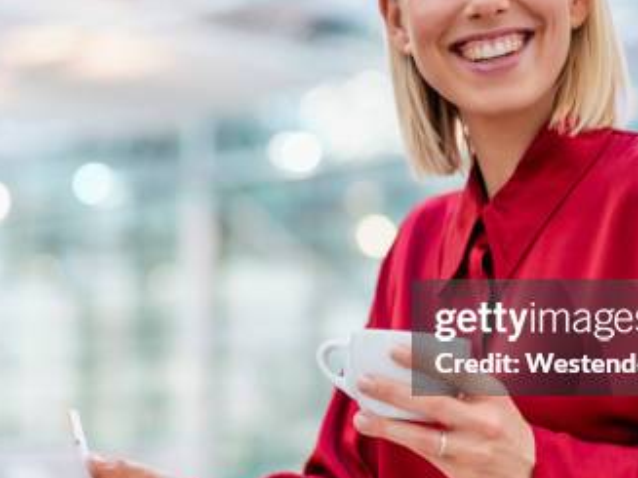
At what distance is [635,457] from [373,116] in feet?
27.3

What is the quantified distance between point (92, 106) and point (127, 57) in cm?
97

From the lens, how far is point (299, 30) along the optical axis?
26.7 feet

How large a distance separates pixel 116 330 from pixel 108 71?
3979 millimetres

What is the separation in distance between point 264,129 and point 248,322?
1.39 m

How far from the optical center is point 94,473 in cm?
148

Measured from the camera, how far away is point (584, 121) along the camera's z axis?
5.19 ft

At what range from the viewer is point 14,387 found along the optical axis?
1214 centimetres

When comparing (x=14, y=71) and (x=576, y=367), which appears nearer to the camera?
(x=576, y=367)

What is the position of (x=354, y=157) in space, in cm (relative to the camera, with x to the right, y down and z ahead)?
(22, -53, 992)

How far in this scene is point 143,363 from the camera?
1150cm

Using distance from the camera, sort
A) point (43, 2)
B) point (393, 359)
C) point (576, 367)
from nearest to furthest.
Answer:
point (393, 359) < point (576, 367) < point (43, 2)

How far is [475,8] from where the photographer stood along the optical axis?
1.52m

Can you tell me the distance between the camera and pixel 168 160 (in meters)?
11.0

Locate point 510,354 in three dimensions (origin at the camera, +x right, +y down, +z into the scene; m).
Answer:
(0.19, 0.11, 1.52)

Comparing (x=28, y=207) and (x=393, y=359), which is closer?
(x=393, y=359)

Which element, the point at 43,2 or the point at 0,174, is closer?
the point at 43,2

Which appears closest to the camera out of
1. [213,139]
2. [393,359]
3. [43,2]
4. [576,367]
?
[393,359]

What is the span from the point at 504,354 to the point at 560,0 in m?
0.36

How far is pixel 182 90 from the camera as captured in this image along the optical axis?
334 inches

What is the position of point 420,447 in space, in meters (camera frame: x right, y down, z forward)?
(0.08, 0.16, 1.22)

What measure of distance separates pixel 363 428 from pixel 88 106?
301 inches

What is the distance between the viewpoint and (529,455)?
1.25 m
